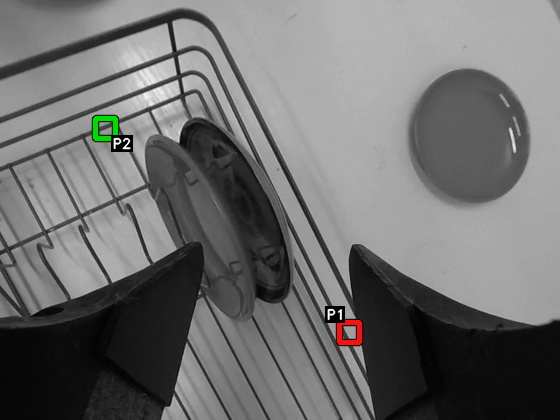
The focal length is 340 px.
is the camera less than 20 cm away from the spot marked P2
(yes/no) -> No.
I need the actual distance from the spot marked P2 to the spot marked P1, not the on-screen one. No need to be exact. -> Approximately 31 cm.
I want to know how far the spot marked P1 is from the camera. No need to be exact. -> Approximately 36 cm.
